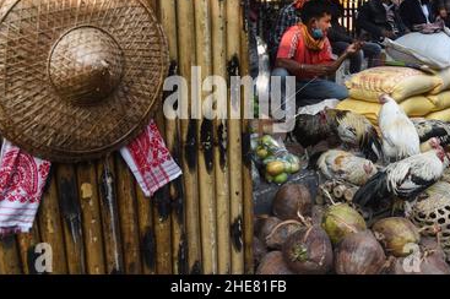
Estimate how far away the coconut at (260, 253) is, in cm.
294.1
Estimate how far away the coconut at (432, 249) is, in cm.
307.8
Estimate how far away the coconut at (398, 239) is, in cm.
300.9
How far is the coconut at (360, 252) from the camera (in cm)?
273.8
